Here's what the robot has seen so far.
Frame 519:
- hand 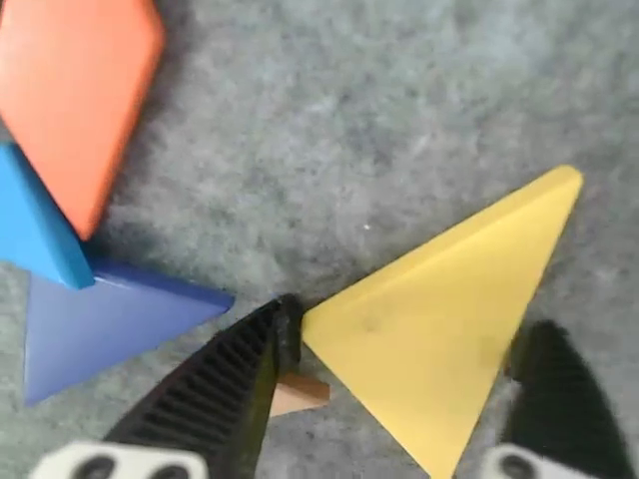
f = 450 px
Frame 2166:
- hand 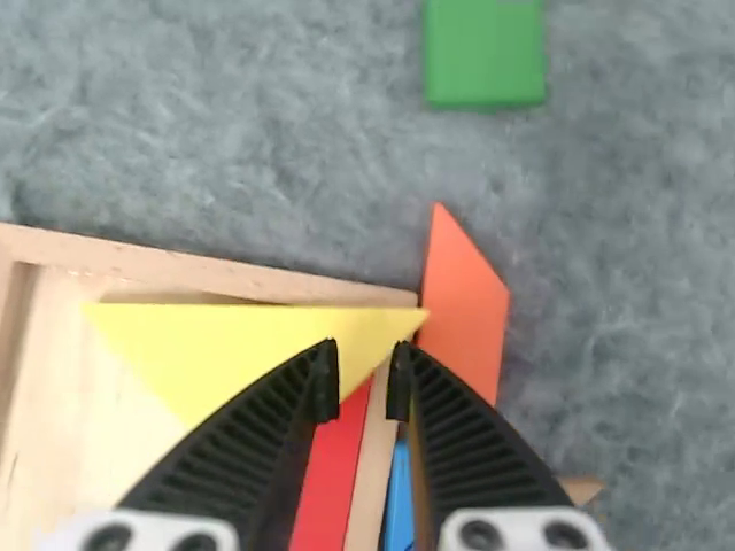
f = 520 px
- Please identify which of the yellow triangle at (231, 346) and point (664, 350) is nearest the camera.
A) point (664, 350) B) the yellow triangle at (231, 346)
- B) the yellow triangle at (231, 346)
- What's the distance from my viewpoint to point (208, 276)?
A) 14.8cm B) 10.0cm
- A) 14.8cm
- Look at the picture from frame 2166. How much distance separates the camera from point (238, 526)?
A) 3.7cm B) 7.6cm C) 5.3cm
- B) 7.6cm
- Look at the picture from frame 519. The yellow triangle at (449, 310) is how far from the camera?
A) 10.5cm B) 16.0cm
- A) 10.5cm
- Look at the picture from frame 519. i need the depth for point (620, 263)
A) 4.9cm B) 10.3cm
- B) 10.3cm
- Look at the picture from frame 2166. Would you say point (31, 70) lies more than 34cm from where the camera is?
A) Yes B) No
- B) No
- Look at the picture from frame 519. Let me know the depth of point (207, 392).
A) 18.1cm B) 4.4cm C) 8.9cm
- C) 8.9cm
